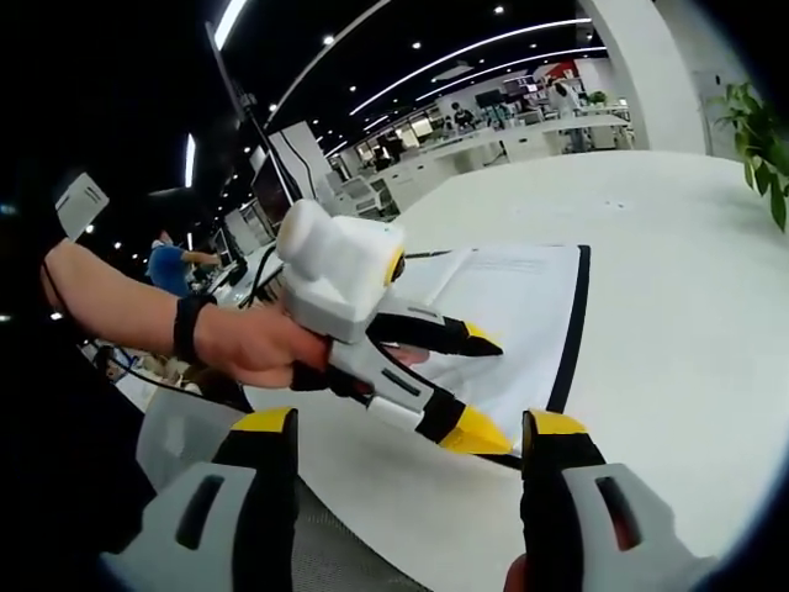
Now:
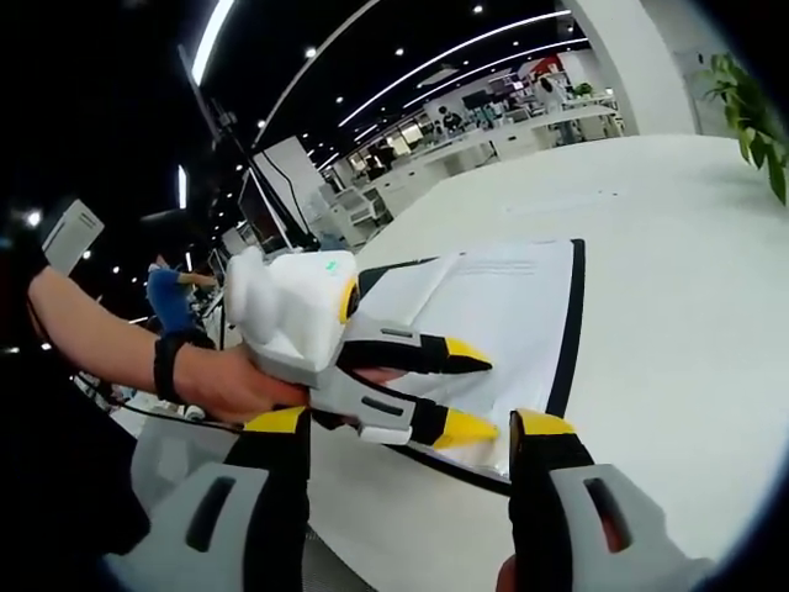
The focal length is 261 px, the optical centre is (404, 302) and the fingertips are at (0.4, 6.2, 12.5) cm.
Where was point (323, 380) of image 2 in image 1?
[357, 334]
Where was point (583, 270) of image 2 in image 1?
[588, 275]
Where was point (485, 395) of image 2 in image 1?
[497, 379]
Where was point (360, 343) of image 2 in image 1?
[389, 316]
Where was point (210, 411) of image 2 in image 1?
[228, 371]
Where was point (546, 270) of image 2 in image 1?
[554, 272]
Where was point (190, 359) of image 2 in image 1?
[213, 317]
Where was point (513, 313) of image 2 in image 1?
[523, 309]
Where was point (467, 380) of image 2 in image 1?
[482, 364]
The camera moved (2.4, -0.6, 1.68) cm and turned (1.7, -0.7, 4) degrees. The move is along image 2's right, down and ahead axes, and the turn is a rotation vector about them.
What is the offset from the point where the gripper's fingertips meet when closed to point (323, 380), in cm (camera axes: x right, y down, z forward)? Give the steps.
Same point in image 1: (357, 334)
Lens distortion: too large to triangulate
Depth: about 14.4 cm
Right of the camera: about -4.8 cm
Down from the camera: about 4.6 cm
Offset = (right, down, depth) - fingertips = (-4.8, 4.6, 14.4) - (0.4, 6.2, 12.5) = (-5.2, -1.6, 1.9) cm
Is that point where the fingertips would close? no
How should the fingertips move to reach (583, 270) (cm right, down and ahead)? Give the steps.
Same point in image 1: (588, 275)
Lens distortion: too large to triangulate
Depth: about 25.0 cm
Right of the camera: about 20.8 cm
Down from the camera: about -3.6 cm
Offset = (right, down, depth) - fingertips = (20.8, -3.6, 25.0) - (0.4, 6.2, 12.5) = (20.4, -9.8, 12.5) cm
Is that point where the fingertips would close? no
